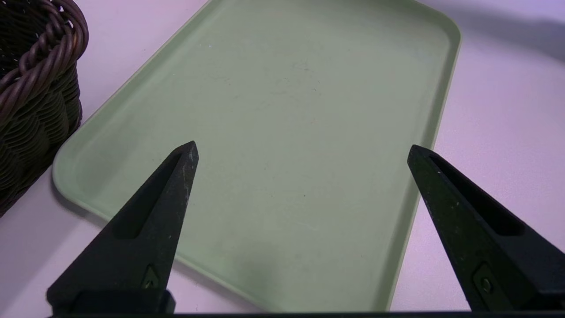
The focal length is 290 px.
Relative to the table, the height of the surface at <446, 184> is 142 mm.
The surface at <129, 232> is 144 mm above the table.
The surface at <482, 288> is 145 mm above the table.
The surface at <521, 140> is 0 mm above the table.
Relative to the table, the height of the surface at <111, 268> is 151 mm.
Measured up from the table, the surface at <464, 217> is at 147 mm.
